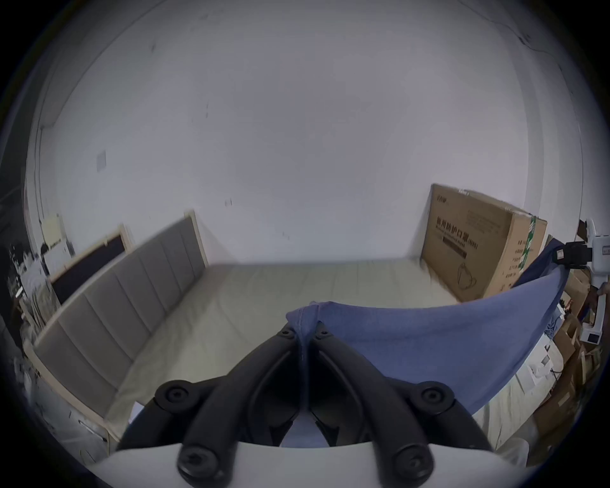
the point at (402, 260) z-depth ... 1.068 m.
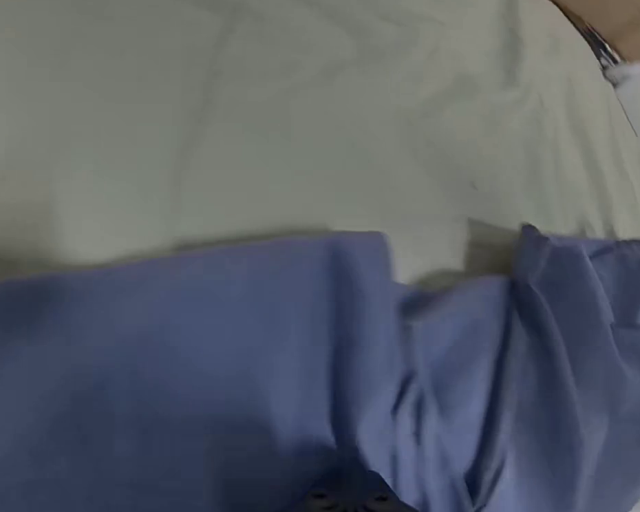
the point at (526, 478) z-depth ... 0.114 m.
